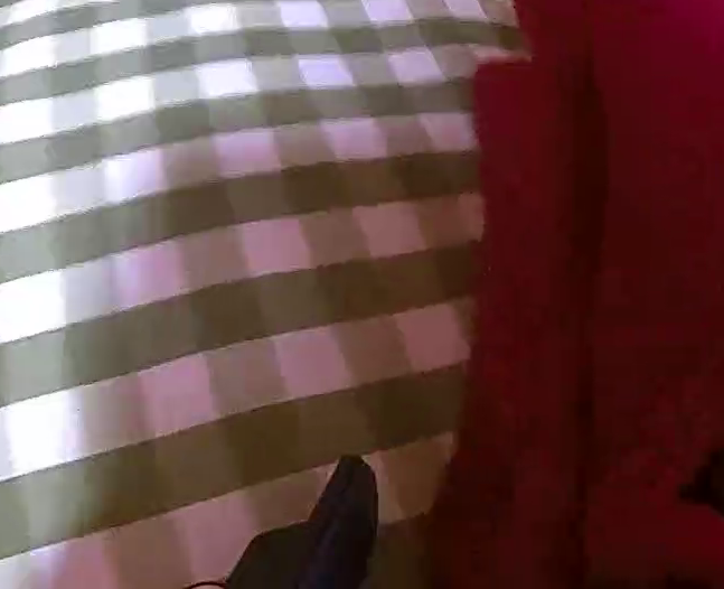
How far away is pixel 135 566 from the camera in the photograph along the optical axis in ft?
0.38

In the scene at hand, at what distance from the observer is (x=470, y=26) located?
21.8 cm

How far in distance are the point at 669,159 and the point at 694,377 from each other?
4.3 centimetres

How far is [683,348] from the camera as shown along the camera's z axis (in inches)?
4.36

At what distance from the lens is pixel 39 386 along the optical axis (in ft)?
0.43

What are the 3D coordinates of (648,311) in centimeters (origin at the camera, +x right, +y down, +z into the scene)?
(5.0, 0.3, 11.5)

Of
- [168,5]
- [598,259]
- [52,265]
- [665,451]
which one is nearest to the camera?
[665,451]

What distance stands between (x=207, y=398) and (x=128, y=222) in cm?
4.8

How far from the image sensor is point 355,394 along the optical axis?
0.14 m

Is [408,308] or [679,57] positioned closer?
[679,57]

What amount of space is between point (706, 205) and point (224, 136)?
117 millimetres

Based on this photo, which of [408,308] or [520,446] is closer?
[520,446]

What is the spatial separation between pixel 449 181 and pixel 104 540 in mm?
119

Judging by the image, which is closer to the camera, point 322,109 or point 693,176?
point 693,176

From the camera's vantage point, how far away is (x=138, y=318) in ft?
0.47

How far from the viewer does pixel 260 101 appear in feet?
0.59

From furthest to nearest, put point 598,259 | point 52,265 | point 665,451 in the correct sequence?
1. point 52,265
2. point 598,259
3. point 665,451

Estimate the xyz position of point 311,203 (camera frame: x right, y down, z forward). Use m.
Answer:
(-0.012, -0.022, 0.165)

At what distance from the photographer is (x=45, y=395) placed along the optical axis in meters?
0.13

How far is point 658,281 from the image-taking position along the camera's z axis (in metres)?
0.12

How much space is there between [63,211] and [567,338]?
117 millimetres

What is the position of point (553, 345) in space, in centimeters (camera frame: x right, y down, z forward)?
(3.4, 0.9, 12.1)

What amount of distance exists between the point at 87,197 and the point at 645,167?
4.92 inches
